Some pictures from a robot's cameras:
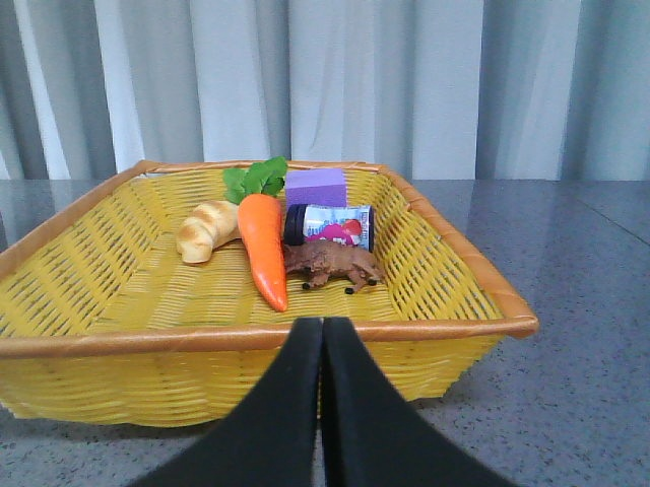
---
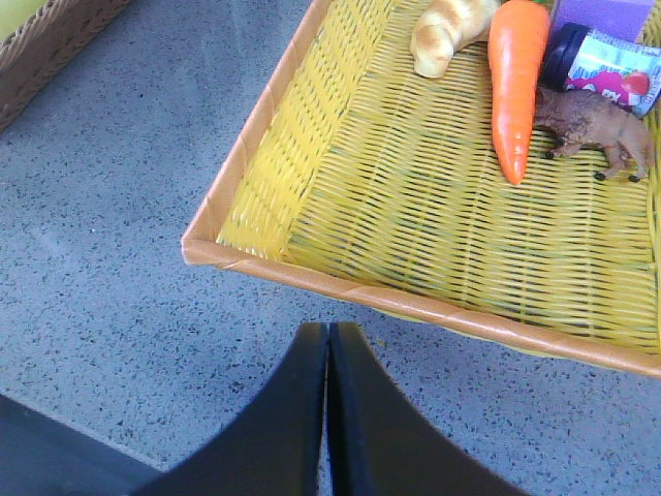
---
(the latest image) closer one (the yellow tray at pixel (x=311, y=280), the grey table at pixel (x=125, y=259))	The yellow tray
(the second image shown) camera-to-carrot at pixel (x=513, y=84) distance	0.352 metres
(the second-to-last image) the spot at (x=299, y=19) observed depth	0.667 metres
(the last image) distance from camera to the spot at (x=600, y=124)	0.343 metres
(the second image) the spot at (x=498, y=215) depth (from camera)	0.323 metres
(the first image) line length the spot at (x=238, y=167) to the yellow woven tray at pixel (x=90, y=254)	0.228 metres
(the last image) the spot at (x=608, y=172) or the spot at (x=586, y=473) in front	The spot at (x=586, y=473)
